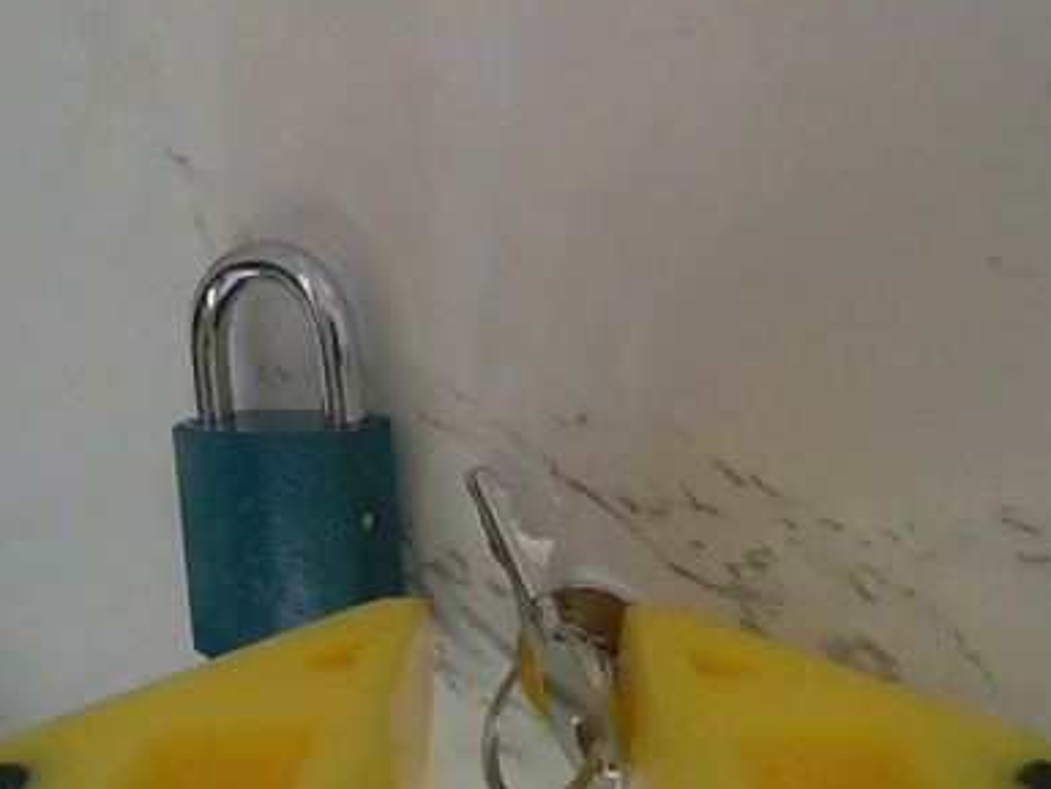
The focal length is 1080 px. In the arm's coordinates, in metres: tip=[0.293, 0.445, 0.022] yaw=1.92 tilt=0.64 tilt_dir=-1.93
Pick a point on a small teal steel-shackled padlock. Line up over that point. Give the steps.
Small teal steel-shackled padlock: pixel (288, 492)
Spot straight below the gripper: (567, 629)
Gap right in the picture: about -0.025 m
Gap up in the picture: about 0.011 m
Picture right, in the arm's axes = (cos(yaw), sin(yaw)) = (cos(1.92), sin(1.92)) = (-0.342, 0.940)
Picture up, in the arm's axes = (-sin(yaw), cos(yaw)) = (-0.940, -0.342)
Move = gap right * picture right + gap up * picture up = -0.025 * (-0.342, 0.940) + 0.011 * (-0.940, -0.342) = (-0.002, -0.027) m
New position = tip + move = (0.293, 0.445) + (-0.002, -0.027) = (0.291, 0.418) m
Distance to move = sqrt((-0.002)^2 + (-0.027)^2) = 0.027 m
Lined up before the move (within 0.02 m)? 0.027 >= 0.02, so no
